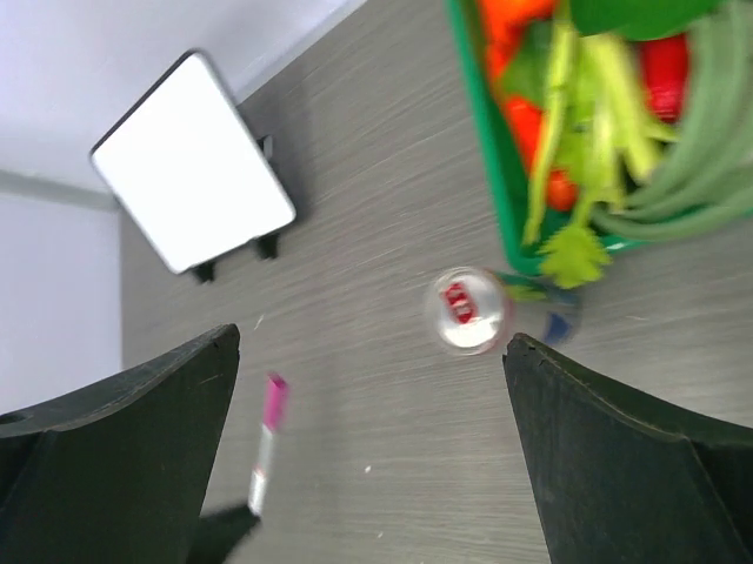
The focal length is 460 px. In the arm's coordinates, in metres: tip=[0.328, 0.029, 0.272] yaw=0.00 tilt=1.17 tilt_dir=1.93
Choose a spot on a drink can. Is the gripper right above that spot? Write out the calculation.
Drink can: at (477, 306)
Spot straight below the gripper: (594, 348)
Offset right in the image ≈ -0.025 m
Offset up in the image ≈ 0.022 m
Image right, in the arm's axes = (cos(yaw), sin(yaw)) = (cos(0.00), sin(0.00)) = (1.000, 0.000)
Image up, in the arm's axes = (-sin(yaw), cos(yaw)) = (0.000, 1.000)
Move = offset right * image right + offset up * image up = -0.025 * (1.000, 0.000) + 0.022 * (0.000, 1.000) = (-0.025, 0.022) m
Goal = tip + move = (0.328, 0.029) + (-0.025, 0.022) = (0.303, 0.051) m
Length of the move = sqrt((-0.025)^2 + 0.022^2) = 0.033 m
Lined up (within 0.02 m)? 0.033 >= 0.02, so no
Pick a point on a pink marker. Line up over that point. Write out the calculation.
Pink marker: at (275, 400)
Spot straight below the gripper: (594, 348)
Offset right in the image ≈ -0.204 m
Offset up in the image ≈ -0.040 m
Image right, in the arm's axes = (cos(yaw), sin(yaw)) = (cos(0.00), sin(0.00)) = (1.000, 0.000)
Image up, in the arm's axes = (-sin(yaw), cos(yaw)) = (0.000, 1.000)
Move = offset right * image right + offset up * image up = -0.204 * (1.000, 0.000) + (-0.040) * (0.000, 1.000) = (-0.204, -0.040) m
Goal = tip + move = (0.328, 0.029) + (-0.204, -0.040) = (0.124, -0.011) m
Length of the move = sqrt((-0.204)^2 + (-0.040)^2) = 0.208 m
Lined up to begin with (within 0.02 m)? 0.208 >= 0.02, so no
